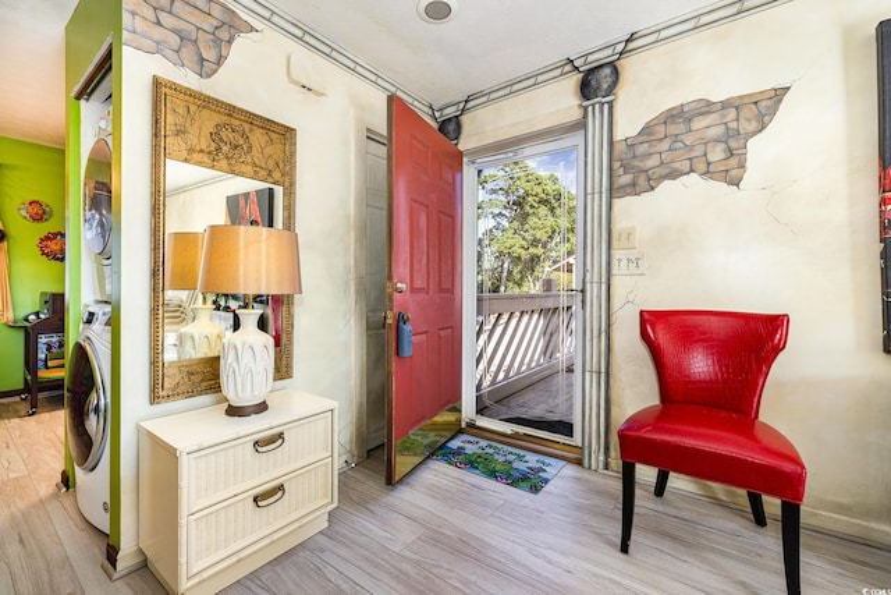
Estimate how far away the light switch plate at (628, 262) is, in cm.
221.1
